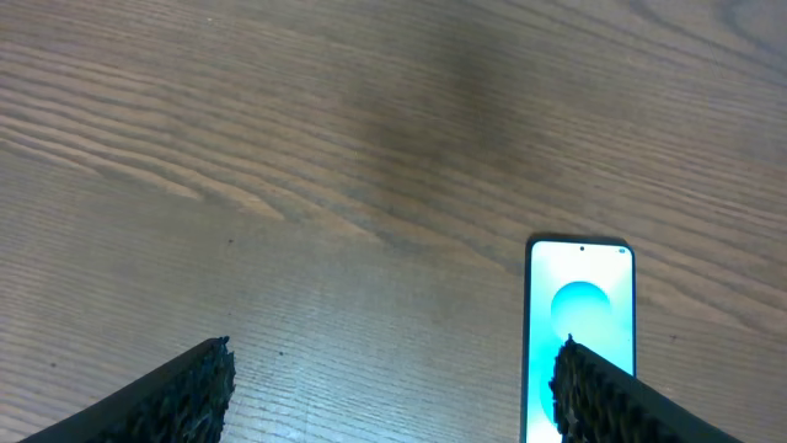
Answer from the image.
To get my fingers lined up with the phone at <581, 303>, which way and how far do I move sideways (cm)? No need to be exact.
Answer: right by 13 centimeters
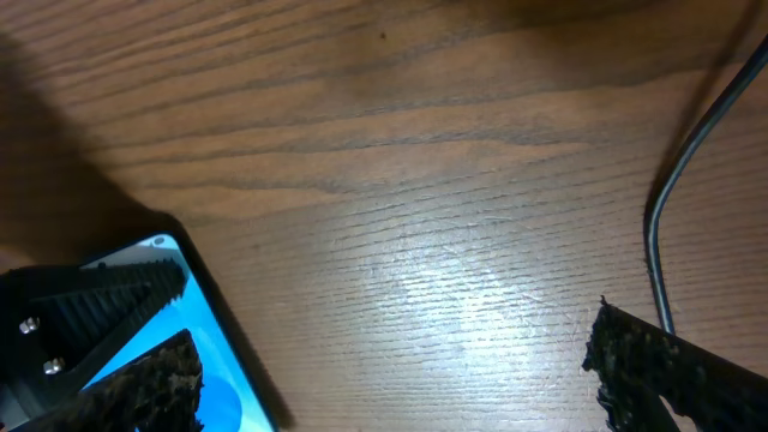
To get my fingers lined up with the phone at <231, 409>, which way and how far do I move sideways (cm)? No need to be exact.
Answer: left by 9 centimeters
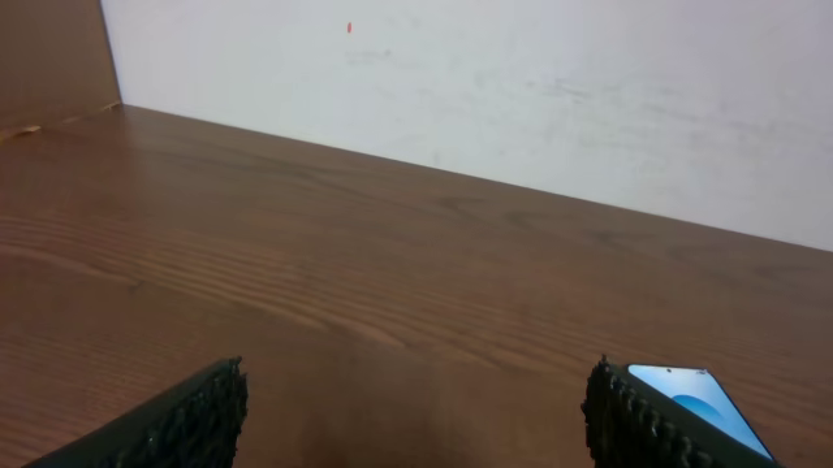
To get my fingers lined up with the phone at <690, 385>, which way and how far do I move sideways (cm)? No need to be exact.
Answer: right by 21 centimeters
